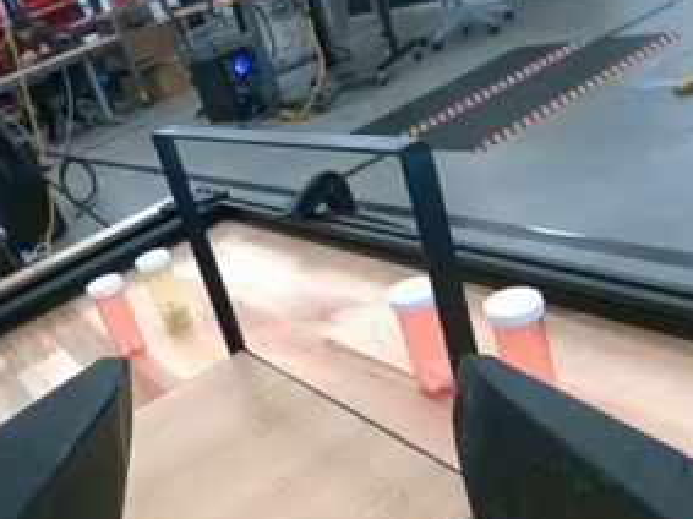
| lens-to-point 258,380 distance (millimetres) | 433 |
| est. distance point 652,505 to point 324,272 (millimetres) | 596 |
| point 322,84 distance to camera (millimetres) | 4369 |
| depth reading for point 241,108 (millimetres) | 4370 |
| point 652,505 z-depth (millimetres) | 70 |
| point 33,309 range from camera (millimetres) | 745 |
